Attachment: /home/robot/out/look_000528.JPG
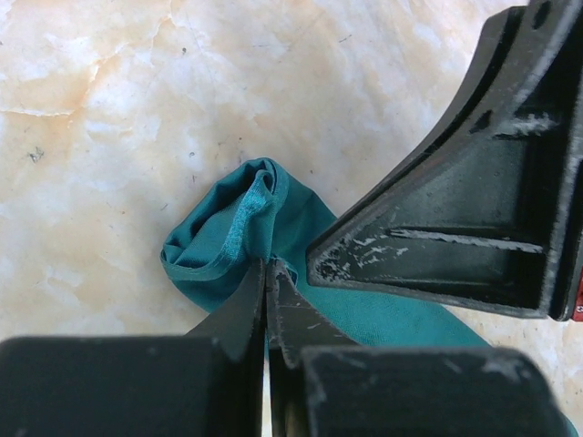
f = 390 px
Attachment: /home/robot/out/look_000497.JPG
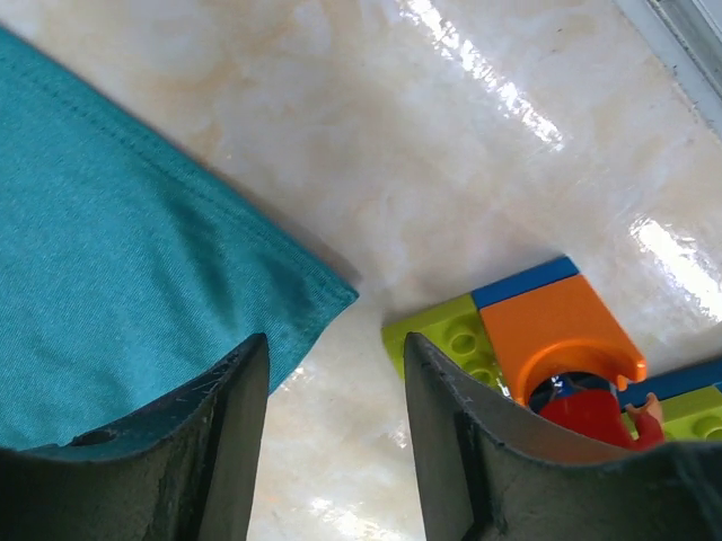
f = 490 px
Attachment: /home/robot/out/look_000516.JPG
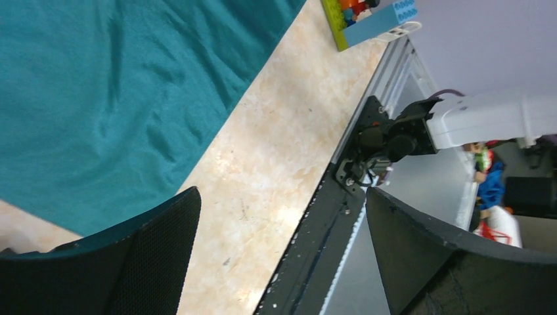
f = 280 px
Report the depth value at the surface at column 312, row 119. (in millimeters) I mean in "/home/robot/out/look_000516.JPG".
467

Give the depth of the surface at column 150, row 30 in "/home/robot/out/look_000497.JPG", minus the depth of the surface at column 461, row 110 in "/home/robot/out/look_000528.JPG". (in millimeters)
-24

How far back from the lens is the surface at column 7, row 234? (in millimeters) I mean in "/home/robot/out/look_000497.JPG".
147

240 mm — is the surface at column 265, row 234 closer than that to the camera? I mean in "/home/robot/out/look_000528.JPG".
Yes

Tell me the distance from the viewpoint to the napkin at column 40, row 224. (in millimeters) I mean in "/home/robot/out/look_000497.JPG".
145

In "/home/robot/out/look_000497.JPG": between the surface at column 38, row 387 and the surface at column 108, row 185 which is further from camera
surface at column 38, row 387

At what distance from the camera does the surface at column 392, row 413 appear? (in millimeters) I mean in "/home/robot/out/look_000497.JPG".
188

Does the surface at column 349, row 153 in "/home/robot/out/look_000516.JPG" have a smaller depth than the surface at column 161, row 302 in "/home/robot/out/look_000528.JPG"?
No

